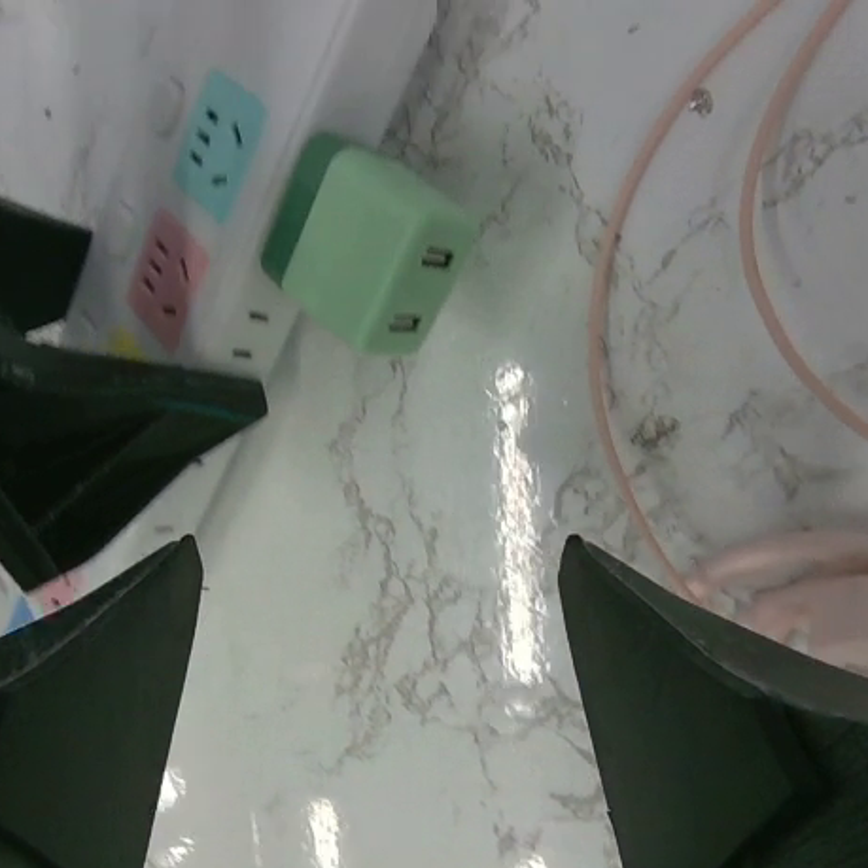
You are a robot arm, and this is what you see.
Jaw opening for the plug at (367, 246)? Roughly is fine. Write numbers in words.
five centimetres
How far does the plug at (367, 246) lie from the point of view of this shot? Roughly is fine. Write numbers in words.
seventeen centimetres
